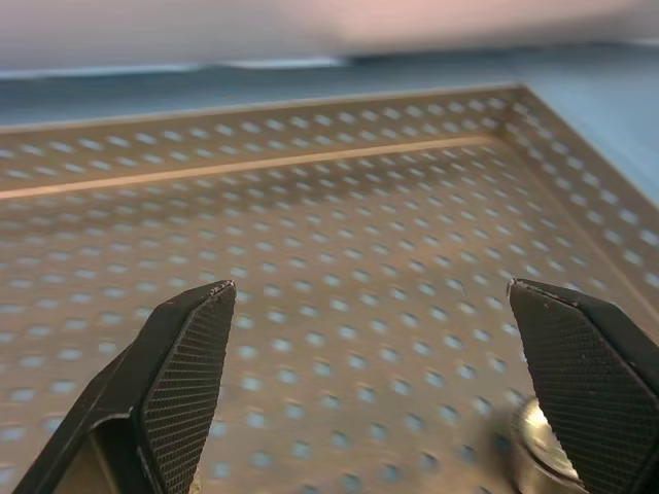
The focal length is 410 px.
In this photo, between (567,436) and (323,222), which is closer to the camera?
(567,436)

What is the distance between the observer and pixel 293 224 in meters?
0.233

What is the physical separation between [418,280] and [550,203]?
0.111 meters

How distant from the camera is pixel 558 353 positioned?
8.0 cm

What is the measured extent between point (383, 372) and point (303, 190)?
12.0 centimetres

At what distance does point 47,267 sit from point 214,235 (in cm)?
8.4

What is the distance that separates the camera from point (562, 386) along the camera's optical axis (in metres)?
0.079

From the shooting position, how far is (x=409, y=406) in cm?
16.9

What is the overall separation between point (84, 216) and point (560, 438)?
0.781ft

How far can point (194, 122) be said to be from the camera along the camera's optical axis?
23.5 centimetres

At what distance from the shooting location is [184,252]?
0.216 metres

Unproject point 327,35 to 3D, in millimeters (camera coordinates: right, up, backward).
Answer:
(3, 163, -313)

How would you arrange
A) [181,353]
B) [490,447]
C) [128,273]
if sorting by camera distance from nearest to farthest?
[181,353] → [490,447] → [128,273]

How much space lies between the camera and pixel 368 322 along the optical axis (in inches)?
7.67

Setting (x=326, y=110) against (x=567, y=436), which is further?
(x=326, y=110)

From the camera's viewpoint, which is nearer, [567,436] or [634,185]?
[567,436]

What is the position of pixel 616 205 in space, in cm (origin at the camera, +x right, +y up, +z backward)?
(16.0, 2.3, -22.1)

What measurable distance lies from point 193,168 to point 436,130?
162 mm

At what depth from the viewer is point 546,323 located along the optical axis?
0.086 m

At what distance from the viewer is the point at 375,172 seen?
264 mm

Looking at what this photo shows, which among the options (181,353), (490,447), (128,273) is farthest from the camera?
(128,273)

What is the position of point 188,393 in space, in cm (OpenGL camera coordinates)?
(-2.4, -2.6, -7.2)
